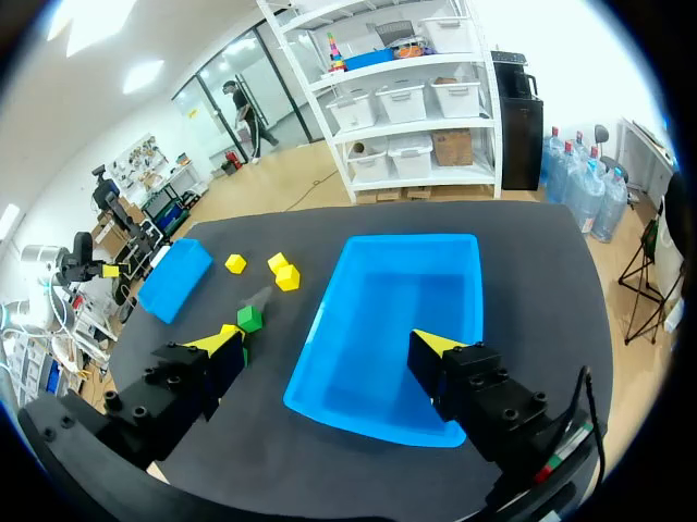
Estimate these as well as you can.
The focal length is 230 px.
Depth reading at the green cube seen at <251, 319>?
1. 23.0 cm
2. 33.7 cm
3. 49.5 cm
4. 15.7 cm
2.
Which one is closer to the lens, pixel <239, 282> or the empty bin seen at <359, 256>, in this image?
1. the empty bin seen at <359, 256>
2. pixel <239, 282>
1.
Find the distance between pixel <237, 88> and the camera.
1. 175.2 cm
2. 264.6 cm
2.
